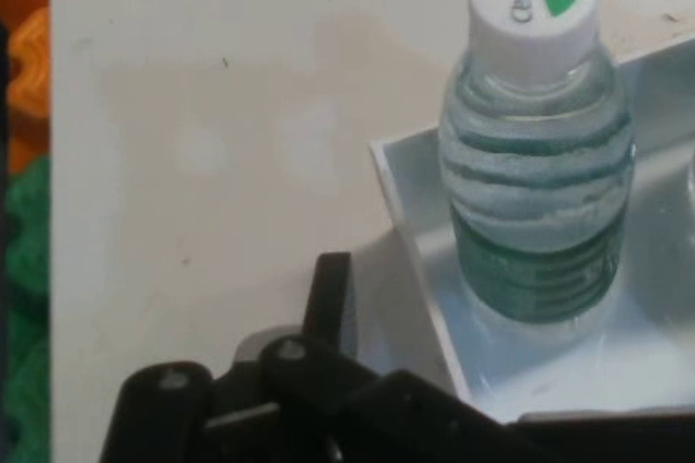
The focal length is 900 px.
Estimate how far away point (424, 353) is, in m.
0.36
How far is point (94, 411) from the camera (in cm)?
36.9
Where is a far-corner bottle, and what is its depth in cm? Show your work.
Position in the image: (536, 164)
Endpoints: (438, 141), (634, 141)
Apparent size = 634 − 438 = 196 px
True size ≈ 5.9 cm
Distance = focal length × true size ÷ apparent size = 900 × 5.9 ÷ 196 = 27.1 cm
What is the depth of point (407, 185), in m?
0.35
